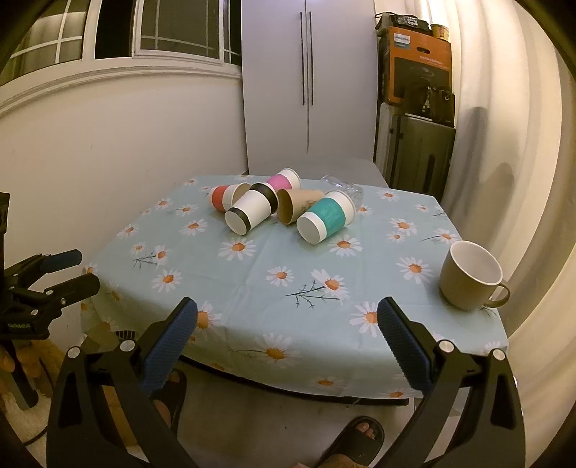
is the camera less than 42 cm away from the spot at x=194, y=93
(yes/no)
No

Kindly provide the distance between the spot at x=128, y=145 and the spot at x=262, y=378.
90.9 cm

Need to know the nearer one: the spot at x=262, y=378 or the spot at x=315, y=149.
The spot at x=262, y=378

